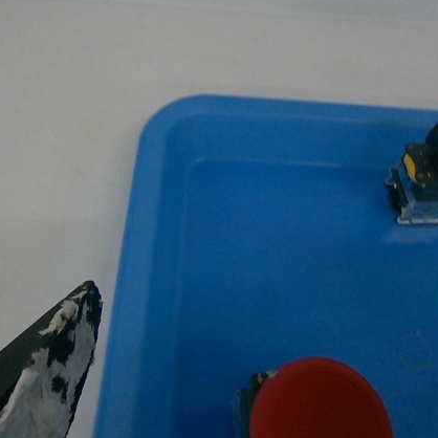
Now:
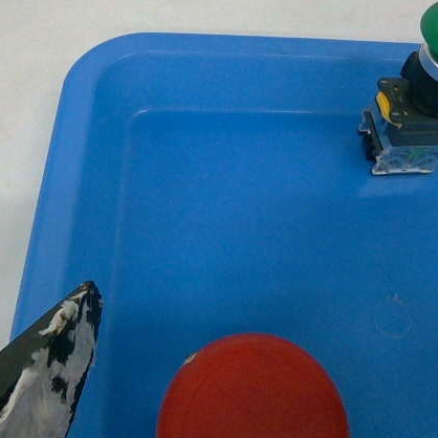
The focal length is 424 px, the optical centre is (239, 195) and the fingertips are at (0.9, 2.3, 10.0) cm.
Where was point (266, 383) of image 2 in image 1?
[331, 396]
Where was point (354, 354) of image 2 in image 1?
[383, 383]
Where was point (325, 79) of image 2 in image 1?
[357, 138]
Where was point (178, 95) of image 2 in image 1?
[230, 147]
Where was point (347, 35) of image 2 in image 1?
[375, 96]
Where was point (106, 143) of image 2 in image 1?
[173, 186]
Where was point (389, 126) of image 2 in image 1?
[414, 184]
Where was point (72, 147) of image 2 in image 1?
[151, 192]
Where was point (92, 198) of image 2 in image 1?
[164, 234]
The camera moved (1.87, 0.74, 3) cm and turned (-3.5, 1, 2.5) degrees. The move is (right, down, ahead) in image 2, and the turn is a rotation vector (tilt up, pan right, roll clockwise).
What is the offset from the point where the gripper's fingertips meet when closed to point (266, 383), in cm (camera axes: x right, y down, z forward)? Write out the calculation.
Same point in image 1: (331, 396)
Lens distortion: small
With the camera's turn undone = (331, 396) rotated by (3.5, -1, -2.5) degrees = (329, 361)
Disparity in x = 329 − 266 = 63 px
Pixels from centre = 329 − 239 = 90 px
Depth = (focal length × move right − pixels from centre × move ahead) ÷ disparity = (424 × 1.87 − 90 × 3) ÷ 63 = (792.88 − 270) ÷ 63 = 522.88 ÷ 63 = 8.3 cm
Right of the camera = (x − centre x) × depth ÷ focal length = (266 − 239) × 8.3 ÷ 424 = 0.5 cm
Down from the camera = (y − centre y) × depth ÷ focal length = (383 − 195) × 8.3 ÷ 424 = 3.7 cm
From the fingertips = (right, down, depth) − fingertips = (0.5, 3.7, 8.3) − (0.9, 2.3, 10.0) = (-0.4, 1.4, -1.7) cm
Is that point where the fingertips would close? yes
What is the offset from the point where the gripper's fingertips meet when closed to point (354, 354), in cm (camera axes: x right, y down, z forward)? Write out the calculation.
Same point in image 1: (383, 383)
Lens distortion: small
With the camera's turn undone = (383, 383) rotated by (3.5, -1, -2.5) degrees = (379, 346)
Disparity in x = 379 − 354 = 25 px
Pixels from centre = 379 − 239 = 140 px
Depth = (focal length × move right − pixels from centre × move ahead) ÷ disparity = (424 × 1.87 − 140 × 3) ÷ 25 = (792.88 − 420) ÷ 25 = 372.88 ÷ 25 = 14.9 cm
Right of the camera = (x − centre x) × depth ÷ focal length = (354 − 239) × 14.9 ÷ 424 = 4.0 cm
Down from the camera = (y − centre y) × depth ÷ focal length = (354 − 195) × 14.9 ÷ 424 = 5.6 cm
From the fingertips = (right, down, depth) − fingertips = (4.0, 5.6, 14.9) − (0.9, 2.3, 10.0) = (3.1, 3.3, 4.9) cm
Is that point where the fingertips would close? no
